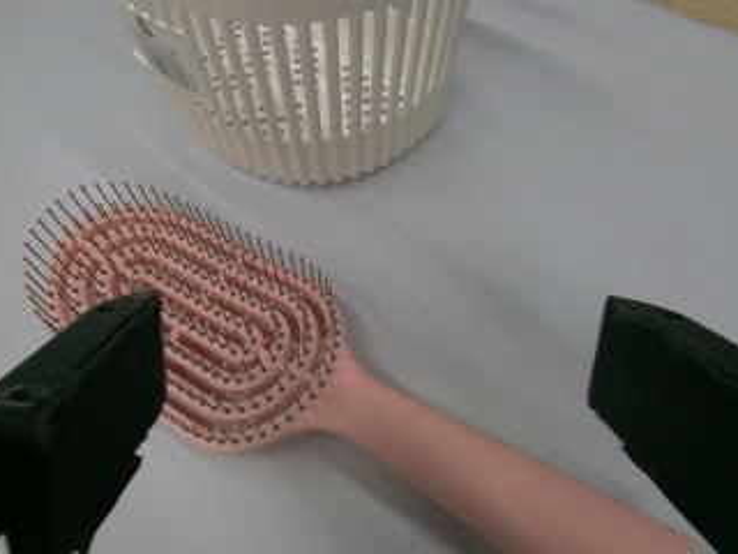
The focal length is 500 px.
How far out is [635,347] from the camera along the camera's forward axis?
0.08 meters

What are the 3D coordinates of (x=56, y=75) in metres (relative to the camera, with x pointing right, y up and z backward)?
(-0.172, 0.111, -0.260)

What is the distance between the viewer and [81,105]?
0.816ft

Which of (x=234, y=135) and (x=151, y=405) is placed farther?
(x=234, y=135)

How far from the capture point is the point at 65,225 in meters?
0.21

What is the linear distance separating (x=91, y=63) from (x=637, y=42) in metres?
0.29

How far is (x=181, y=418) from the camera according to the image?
0.544 ft

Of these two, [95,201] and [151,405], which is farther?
[95,201]

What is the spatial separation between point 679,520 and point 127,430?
16.0 cm

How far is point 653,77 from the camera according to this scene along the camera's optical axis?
253 mm

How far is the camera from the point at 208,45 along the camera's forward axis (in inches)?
6.15

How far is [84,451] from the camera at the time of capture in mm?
64

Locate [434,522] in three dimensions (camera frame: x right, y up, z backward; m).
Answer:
(0.020, -0.077, -0.158)

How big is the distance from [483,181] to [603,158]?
0.179 ft

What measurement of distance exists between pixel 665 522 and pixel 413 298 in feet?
0.34

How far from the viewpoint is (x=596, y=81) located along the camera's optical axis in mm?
252

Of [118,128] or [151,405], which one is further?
[118,128]
